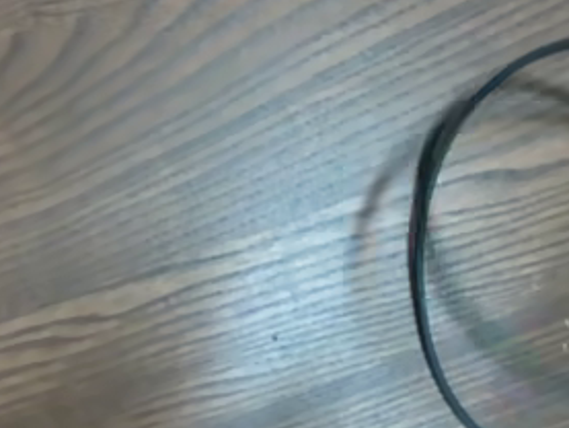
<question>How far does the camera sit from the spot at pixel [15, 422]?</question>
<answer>It's about 27.2cm away.</answer>
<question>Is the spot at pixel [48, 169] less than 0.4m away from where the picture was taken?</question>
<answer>Yes.</answer>
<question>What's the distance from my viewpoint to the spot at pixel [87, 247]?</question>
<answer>28.9cm.</answer>
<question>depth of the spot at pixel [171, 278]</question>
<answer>About 29.0cm from the camera.</answer>
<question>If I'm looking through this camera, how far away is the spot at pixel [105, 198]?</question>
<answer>Close to 29.4cm.</answer>
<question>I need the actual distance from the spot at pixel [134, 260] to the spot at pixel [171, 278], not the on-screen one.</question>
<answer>My estimate is 1.8cm.</answer>
